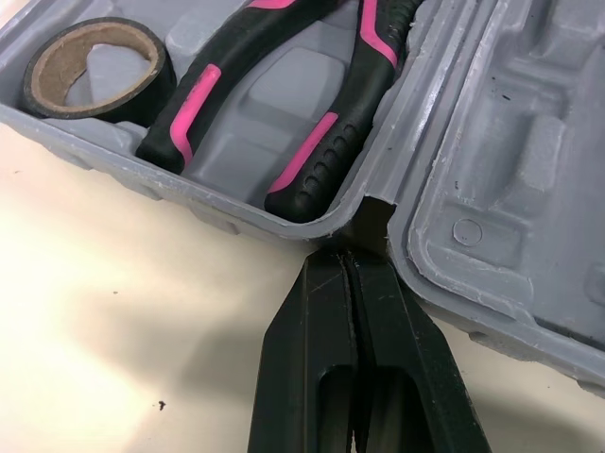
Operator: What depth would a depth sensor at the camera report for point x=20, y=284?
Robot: 10.0 cm
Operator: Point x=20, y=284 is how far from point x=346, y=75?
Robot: 10.9 cm
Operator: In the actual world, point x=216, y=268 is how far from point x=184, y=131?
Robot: 3.7 cm
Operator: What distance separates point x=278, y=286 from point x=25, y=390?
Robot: 6.7 cm
